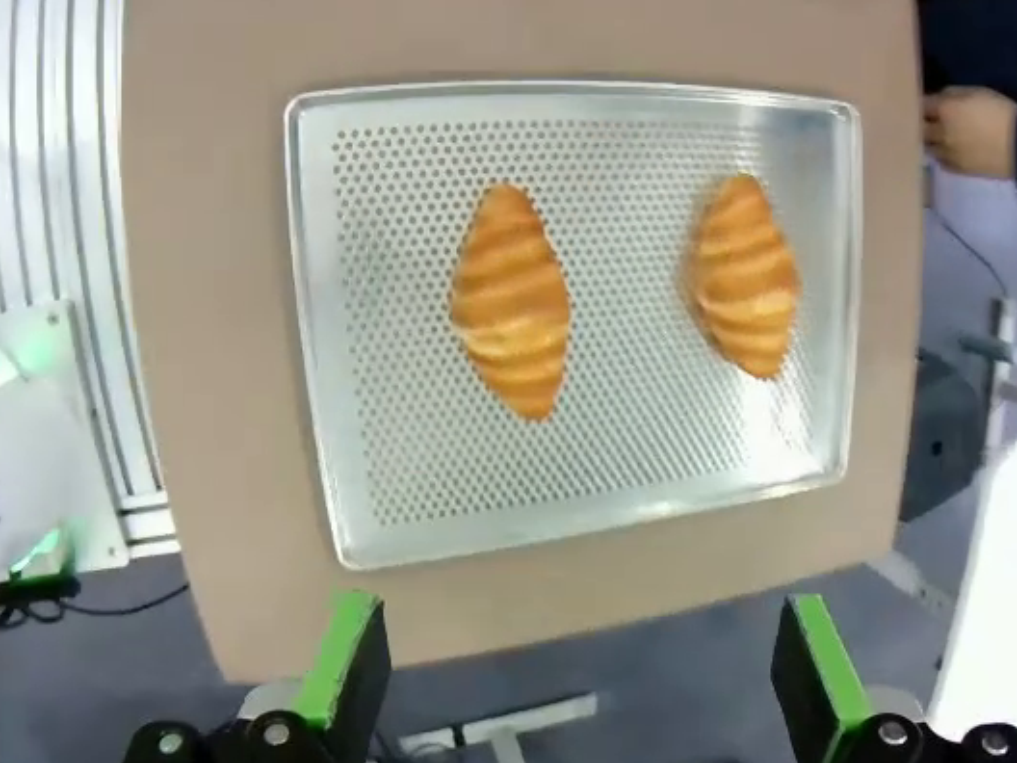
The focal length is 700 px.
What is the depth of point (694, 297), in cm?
48.6
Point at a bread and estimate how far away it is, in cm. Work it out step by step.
Position in the image: (511, 297)
Edge pixels: (510, 185), (510, 409)
Apparent size = 409 − 185 = 224 px
Real size ≈ 13.9 cm
Distance from the camera = focal length × real size / apparent size = 700 × 13.9 / 224 = 43.4 cm
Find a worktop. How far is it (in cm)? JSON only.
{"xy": [507, 8], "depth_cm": 39.3}
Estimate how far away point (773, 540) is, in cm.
57.2
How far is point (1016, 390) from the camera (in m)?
1.751
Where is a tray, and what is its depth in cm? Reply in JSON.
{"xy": [603, 492], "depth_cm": 50.5}
